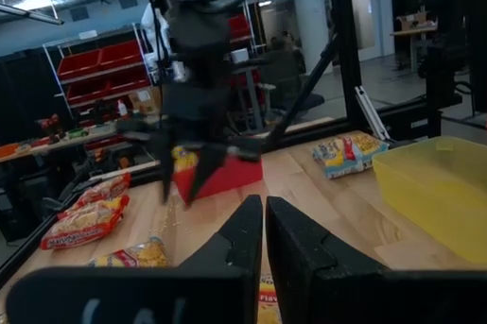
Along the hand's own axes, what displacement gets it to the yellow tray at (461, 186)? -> 0.306m right, 0.132m down, 0.300m forward
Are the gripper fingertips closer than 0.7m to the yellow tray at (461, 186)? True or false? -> true
